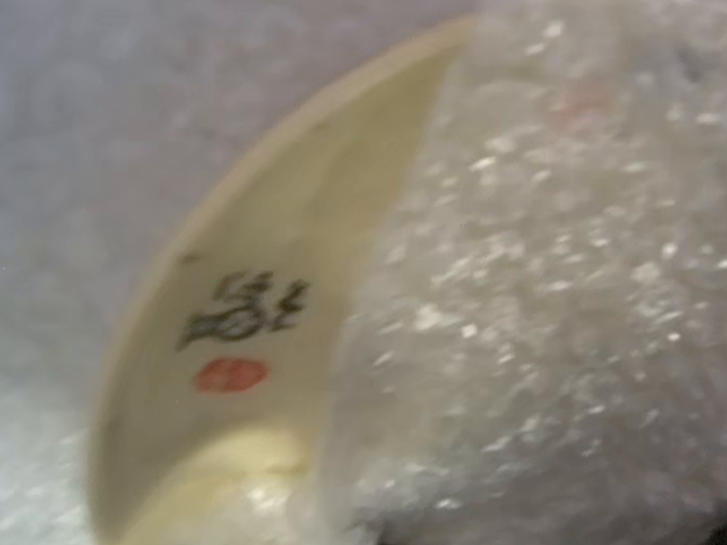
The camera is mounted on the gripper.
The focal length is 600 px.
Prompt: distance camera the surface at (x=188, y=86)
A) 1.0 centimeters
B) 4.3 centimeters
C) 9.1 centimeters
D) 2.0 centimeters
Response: C

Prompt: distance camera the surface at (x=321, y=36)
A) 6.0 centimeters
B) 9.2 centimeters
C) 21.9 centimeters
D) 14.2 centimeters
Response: B

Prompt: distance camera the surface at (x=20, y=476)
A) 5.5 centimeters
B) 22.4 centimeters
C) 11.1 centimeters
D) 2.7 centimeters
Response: C

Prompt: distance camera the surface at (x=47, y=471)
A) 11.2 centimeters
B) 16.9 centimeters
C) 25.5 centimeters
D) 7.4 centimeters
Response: A

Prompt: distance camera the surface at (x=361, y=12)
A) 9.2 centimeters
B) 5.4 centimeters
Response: A

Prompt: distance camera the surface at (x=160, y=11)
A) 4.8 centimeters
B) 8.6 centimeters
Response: B

